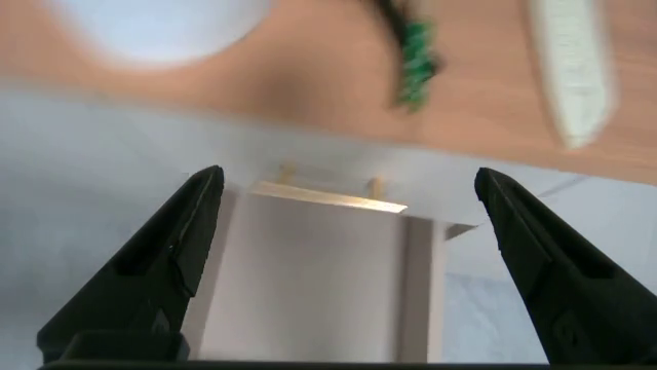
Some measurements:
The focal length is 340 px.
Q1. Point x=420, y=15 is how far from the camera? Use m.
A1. approximately 0.267 m

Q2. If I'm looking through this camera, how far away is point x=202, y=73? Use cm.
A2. approximately 23.2 cm

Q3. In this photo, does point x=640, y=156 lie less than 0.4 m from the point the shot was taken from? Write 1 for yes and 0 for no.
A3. 1

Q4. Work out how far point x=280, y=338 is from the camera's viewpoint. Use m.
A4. approximately 0.573 m

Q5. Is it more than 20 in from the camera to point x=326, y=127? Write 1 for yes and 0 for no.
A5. 0

